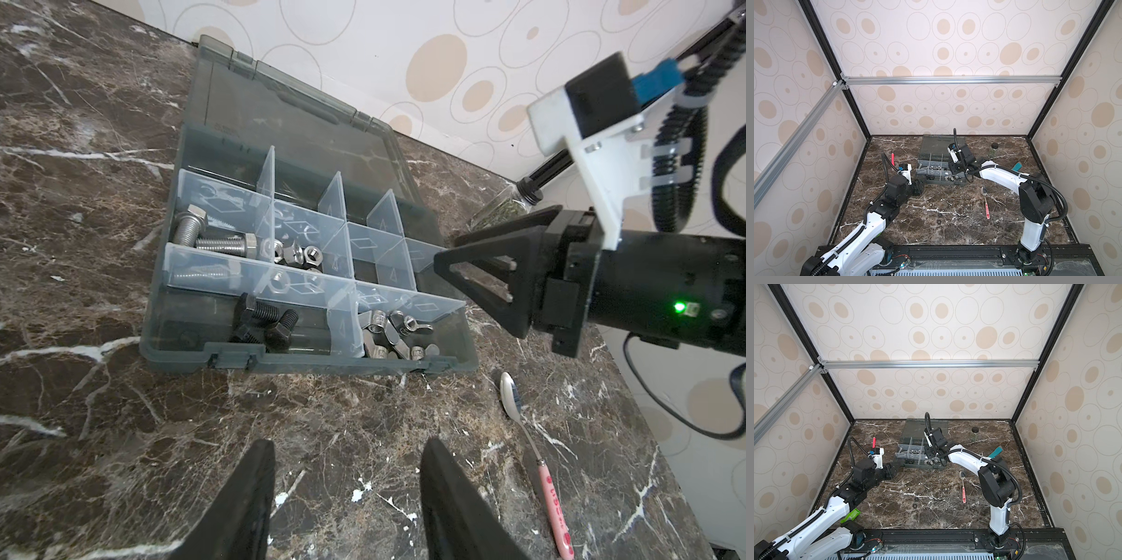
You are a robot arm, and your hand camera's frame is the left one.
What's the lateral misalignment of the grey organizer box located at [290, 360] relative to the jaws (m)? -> 0.038 left
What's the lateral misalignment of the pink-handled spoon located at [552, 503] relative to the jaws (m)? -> 0.223 right
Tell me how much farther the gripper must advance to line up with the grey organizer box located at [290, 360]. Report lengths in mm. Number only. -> 115
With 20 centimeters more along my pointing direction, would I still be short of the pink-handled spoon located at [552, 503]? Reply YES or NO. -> NO
